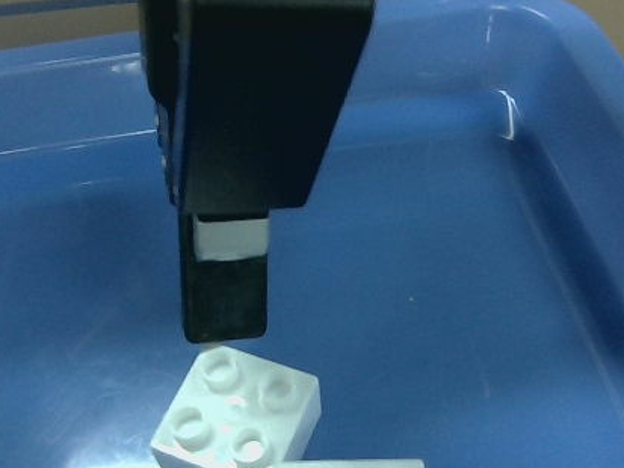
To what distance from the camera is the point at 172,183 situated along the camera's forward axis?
0.473ft

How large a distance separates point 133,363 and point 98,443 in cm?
2.5

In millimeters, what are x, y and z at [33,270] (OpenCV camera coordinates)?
(-91, 12, 228)

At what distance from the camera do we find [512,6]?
0.258 meters

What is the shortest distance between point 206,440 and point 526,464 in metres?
0.082

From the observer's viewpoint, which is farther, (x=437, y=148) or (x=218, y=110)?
(x=437, y=148)

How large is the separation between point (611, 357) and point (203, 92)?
0.476 feet

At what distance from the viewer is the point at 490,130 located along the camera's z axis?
260 millimetres

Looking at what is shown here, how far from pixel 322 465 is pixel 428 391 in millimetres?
53

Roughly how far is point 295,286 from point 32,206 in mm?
100

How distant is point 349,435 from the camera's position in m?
0.186

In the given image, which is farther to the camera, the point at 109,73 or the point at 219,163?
the point at 109,73

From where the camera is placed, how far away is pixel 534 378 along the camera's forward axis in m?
0.195

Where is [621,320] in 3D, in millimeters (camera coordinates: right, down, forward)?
(90, 25, 205)

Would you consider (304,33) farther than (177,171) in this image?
No

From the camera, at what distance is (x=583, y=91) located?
231mm

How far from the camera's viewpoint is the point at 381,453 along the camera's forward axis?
0.597 feet

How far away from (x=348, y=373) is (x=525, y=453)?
0.051 metres

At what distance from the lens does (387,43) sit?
0.862ft

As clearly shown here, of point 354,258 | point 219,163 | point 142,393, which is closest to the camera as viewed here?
point 219,163

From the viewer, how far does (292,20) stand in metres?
0.102

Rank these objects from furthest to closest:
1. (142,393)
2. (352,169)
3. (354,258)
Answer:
(352,169) > (354,258) > (142,393)

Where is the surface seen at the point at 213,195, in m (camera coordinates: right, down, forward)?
(-0.018, -0.007, 0.132)
